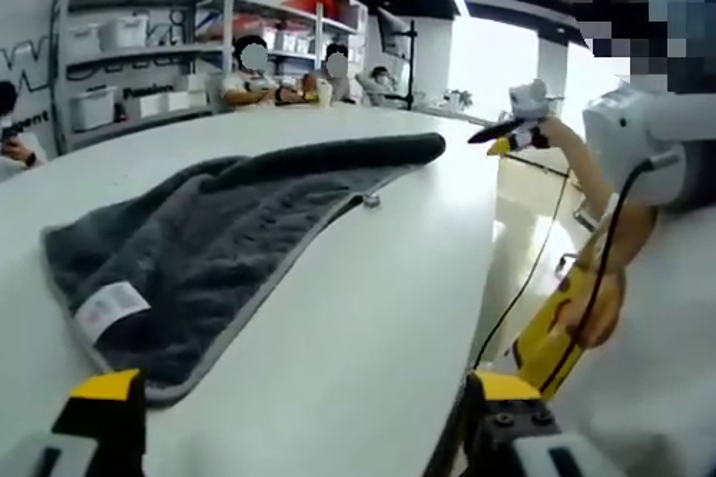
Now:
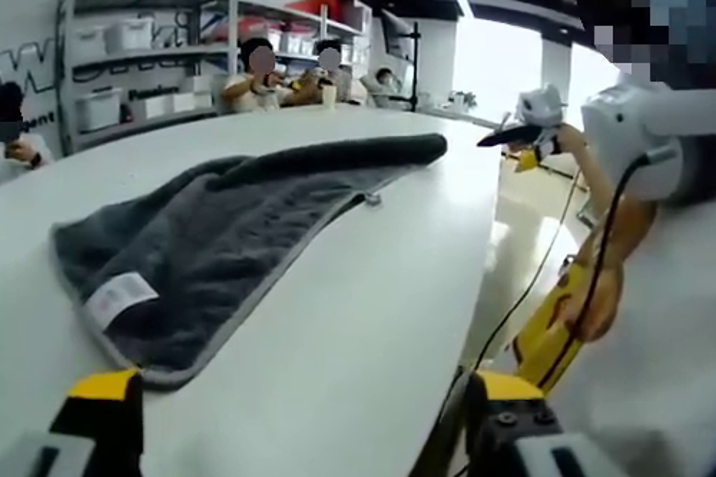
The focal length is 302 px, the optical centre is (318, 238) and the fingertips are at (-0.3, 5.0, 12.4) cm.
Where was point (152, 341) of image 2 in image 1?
[145, 354]
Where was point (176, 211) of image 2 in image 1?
[168, 215]
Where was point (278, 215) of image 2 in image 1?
[274, 218]
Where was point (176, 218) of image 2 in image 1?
[168, 222]
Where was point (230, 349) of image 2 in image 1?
[226, 360]
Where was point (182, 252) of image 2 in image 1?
[175, 259]
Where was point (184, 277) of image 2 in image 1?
[176, 285]
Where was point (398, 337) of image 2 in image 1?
[400, 346]
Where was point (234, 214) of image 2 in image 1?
[228, 217]
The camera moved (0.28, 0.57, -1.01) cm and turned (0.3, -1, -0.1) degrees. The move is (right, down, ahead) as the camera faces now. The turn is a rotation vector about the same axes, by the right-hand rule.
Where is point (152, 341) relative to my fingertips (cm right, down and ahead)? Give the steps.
Match in image 1: (145, 354)
Lens distortion: too large to triangulate
Depth by eye ≈ 16.9 cm
Right of the camera ≈ -10.9 cm
Down from the camera ≈ 6.8 cm
From the fingertips = (right, down, depth) - fingertips = (-10.9, 6.8, 16.9) - (-0.3, 5.0, 12.4) = (-10.6, 1.8, 4.5) cm
Between the fingers? no
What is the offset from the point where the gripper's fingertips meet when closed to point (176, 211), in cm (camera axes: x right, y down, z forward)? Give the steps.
Match in image 1: (168, 215)
Lens distortion: small
With the camera's turn undone = (168, 215) rotated by (-0.3, 1, 0.1) degrees = (175, 217)
Parallax in y = 217 - 211 = 6 px, too small to triangulate
Depth by eye ≈ 32.4 cm
Right of the camera ≈ -16.5 cm
Down from the camera ≈ -3.2 cm
From the fingertips = (right, down, depth) - fingertips = (-16.5, -3.2, 32.4) - (-0.3, 5.0, 12.4) = (-16.2, -8.2, 20.0) cm
Between the fingers? no
